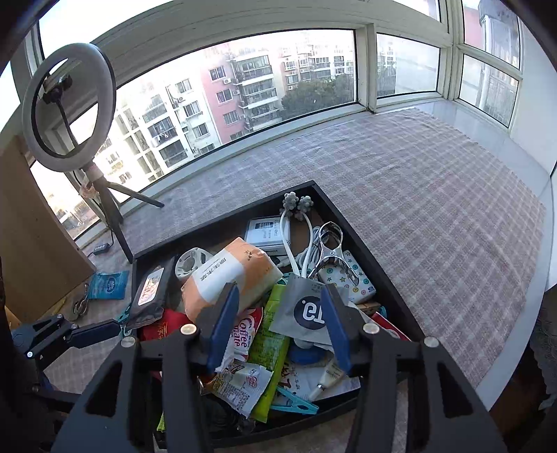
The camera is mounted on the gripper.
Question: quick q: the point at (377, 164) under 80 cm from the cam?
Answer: Yes.

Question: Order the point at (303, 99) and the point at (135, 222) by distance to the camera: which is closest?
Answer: point at (135, 222)

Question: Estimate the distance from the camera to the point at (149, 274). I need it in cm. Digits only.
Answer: 29.5

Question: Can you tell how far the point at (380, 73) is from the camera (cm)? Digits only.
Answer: 55.9

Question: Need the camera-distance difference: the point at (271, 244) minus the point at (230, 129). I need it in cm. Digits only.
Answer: -21.2

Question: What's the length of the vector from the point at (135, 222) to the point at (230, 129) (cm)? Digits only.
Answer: 34.4

